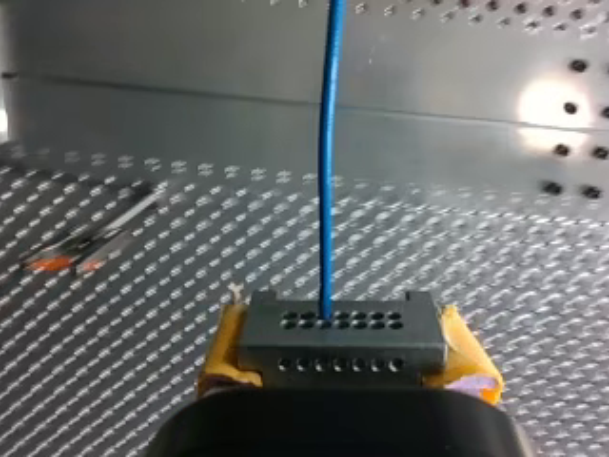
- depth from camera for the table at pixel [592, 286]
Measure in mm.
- 452 mm, roughly.
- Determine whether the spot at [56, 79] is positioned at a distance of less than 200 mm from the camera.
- No.
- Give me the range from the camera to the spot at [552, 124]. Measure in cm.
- It's about 41.9 cm away.
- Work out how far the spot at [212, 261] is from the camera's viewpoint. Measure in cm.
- That's 46.2 cm.
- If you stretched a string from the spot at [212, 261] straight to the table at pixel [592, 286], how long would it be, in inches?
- 12.1 in
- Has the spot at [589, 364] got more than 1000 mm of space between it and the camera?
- No.
